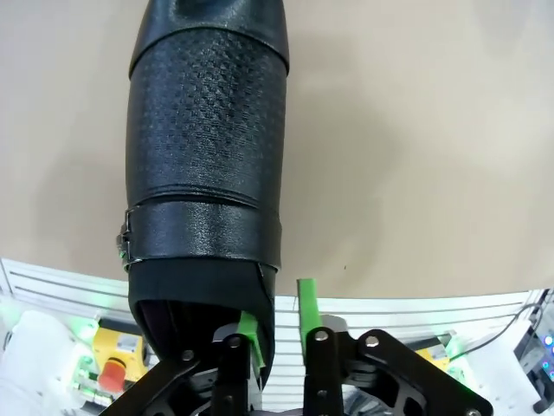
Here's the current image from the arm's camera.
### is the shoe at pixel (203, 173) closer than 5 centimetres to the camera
No.

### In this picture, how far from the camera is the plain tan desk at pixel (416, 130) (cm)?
Its depth is about 19.0 centimetres.

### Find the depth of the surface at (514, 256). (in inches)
The depth is 9.7 inches.

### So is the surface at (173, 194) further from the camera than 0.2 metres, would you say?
No.

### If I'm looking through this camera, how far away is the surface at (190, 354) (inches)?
3.9 inches or so.

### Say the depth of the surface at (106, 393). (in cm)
Maybe 42.9 centimetres.

